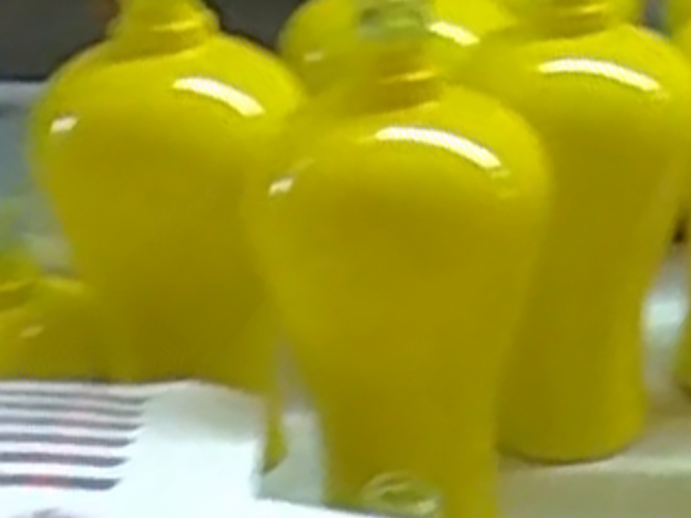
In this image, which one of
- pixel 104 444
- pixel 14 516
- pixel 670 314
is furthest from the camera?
pixel 670 314

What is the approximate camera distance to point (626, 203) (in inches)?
24.95

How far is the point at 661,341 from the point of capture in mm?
776

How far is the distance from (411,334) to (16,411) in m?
0.135

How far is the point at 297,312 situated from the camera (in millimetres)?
568

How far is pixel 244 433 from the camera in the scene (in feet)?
1.720

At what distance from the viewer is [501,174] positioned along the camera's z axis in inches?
21.47

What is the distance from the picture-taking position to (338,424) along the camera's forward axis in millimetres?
589

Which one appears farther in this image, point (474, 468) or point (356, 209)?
point (474, 468)

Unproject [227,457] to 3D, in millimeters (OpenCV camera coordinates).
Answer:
(-36, 61, 501)

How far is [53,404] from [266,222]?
3.71 inches

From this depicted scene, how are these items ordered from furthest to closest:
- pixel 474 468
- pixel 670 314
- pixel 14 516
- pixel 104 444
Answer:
pixel 670 314, pixel 474 468, pixel 104 444, pixel 14 516

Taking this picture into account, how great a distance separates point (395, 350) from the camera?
565mm

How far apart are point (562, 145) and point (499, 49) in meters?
0.045

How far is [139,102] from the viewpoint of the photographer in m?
0.598

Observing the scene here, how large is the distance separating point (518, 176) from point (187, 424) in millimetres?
137

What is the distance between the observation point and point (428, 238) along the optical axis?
1.774 ft

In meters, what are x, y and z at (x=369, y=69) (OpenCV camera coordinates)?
(0.008, -0.062, 0.534)

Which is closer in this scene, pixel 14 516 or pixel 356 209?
pixel 14 516

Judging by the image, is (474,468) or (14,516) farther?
(474,468)

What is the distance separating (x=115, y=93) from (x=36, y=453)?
0.152m

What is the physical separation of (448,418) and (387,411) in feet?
0.073

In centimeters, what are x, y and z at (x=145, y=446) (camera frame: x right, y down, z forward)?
(-6.2, 5.9, 51.4)
